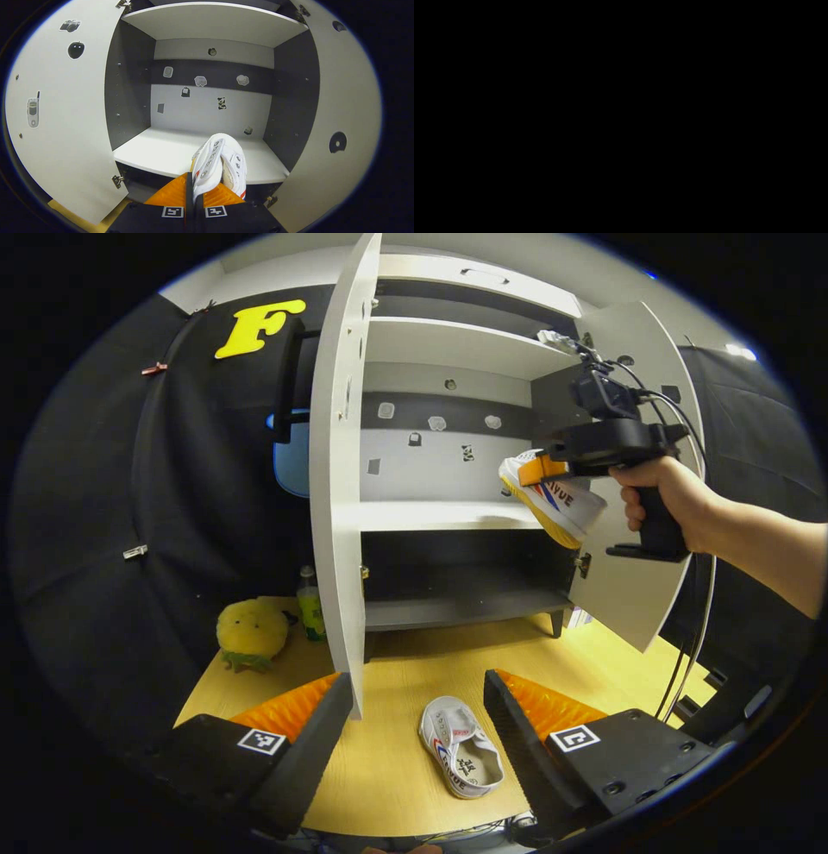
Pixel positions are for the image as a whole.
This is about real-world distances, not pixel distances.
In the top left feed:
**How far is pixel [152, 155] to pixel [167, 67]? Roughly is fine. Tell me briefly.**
It comes to 374 millimeters.

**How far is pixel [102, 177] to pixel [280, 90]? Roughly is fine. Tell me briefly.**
It comes to 615 millimeters.

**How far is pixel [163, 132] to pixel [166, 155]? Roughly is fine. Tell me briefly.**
It comes to 173 millimeters.

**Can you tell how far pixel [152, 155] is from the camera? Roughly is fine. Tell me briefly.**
The depth is 300 millimeters.

